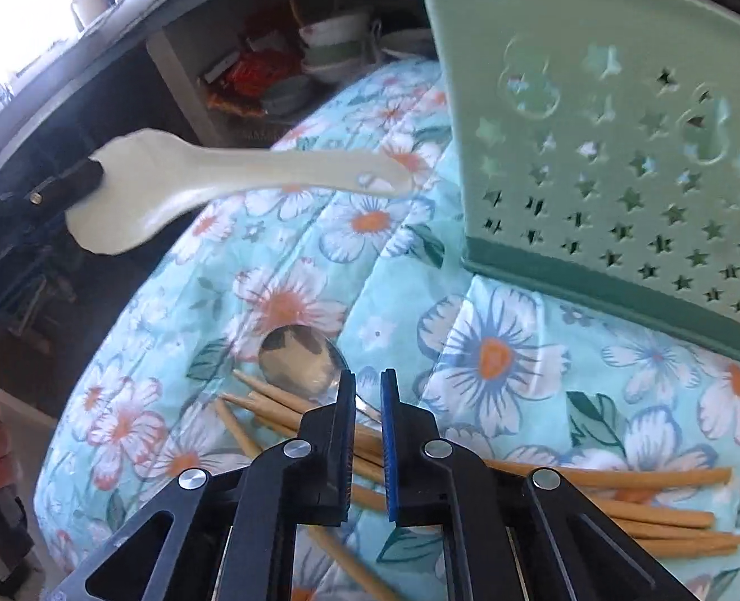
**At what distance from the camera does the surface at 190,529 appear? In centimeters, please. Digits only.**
4.9

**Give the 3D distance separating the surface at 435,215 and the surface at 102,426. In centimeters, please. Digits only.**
22.1

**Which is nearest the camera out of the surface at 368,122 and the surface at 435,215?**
surface at 435,215

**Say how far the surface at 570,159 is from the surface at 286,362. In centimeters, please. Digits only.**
13.2

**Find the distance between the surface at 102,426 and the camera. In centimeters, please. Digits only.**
14.4

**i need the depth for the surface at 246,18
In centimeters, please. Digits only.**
57.1

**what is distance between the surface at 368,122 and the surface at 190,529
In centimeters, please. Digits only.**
25.7

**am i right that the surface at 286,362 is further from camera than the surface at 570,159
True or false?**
True

